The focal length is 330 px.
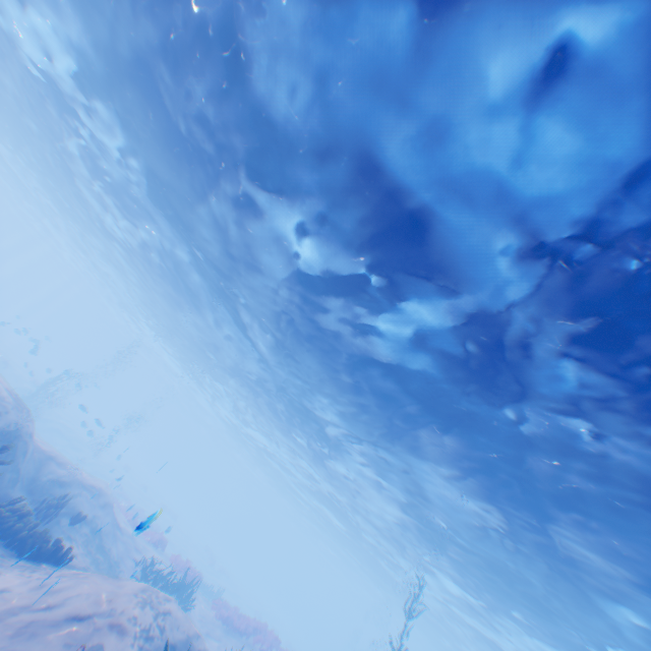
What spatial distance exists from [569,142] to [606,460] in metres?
8.18

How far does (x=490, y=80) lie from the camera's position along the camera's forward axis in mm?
5574

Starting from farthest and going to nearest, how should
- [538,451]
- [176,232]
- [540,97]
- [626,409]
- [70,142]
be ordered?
[70,142] > [176,232] > [538,451] > [626,409] > [540,97]

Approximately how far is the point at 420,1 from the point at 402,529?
2796cm

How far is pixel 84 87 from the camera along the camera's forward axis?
15.0 metres

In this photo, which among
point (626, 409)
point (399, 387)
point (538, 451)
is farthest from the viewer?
point (399, 387)

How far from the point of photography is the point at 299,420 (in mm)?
24344

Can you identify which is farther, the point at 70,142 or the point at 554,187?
the point at 70,142

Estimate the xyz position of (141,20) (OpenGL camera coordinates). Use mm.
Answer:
(-5685, 9432, -10078)

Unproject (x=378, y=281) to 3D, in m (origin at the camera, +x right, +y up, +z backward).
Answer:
(1.67, 1.39, -10.20)

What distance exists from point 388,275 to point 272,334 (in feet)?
32.0

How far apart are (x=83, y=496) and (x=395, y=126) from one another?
56.9 feet

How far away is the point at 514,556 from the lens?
50.3ft

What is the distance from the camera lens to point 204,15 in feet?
27.9

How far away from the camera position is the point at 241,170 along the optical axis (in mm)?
11281

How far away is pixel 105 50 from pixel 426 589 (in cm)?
4303

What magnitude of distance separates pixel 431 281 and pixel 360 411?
379 inches

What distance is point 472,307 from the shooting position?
855 centimetres

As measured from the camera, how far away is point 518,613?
19.3 metres

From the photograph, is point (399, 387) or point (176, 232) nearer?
point (399, 387)

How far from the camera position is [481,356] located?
934cm

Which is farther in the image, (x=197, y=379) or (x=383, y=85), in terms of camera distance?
(x=197, y=379)

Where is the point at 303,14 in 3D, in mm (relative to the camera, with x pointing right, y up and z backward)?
(-463, 6586, -6898)
